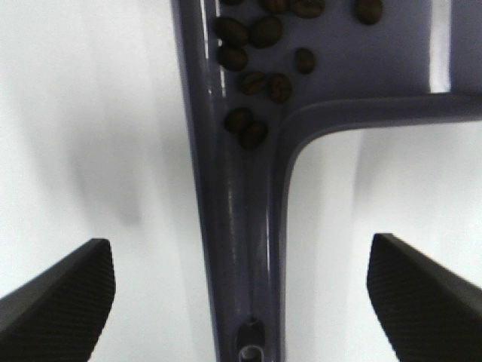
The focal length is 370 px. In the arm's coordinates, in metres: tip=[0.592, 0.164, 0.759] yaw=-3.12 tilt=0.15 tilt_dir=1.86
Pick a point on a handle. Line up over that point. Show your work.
Handle: pixel (241, 250)
Going straight down, the gripper lands at: (234, 194)
Error right in the picture ≈ 0.003 m
Error up in the picture ≈ -0.028 m
Picture right, in the arm's axes = (cos(yaw), sin(yaw)) = (cos(-3.12), sin(-3.12)) = (-1.000, -0.022)
Picture up, in the arm's axes = (-sin(yaw), cos(yaw)) = (0.022, -1.000)
Move = error right * picture right + error up * picture up = 0.003 * (-1.000, -0.022) + (-0.028) * (0.022, -1.000) = (-0.004, 0.028) m
Target = tip + move = (0.592, 0.164) + (-0.004, 0.028) = (0.588, 0.192) m
Length of the move = sqrt((-0.004)^2 + 0.028^2) = 0.028 m
Lined up to begin with (within 0.02 m)? 0.028 >= 0.02, so no
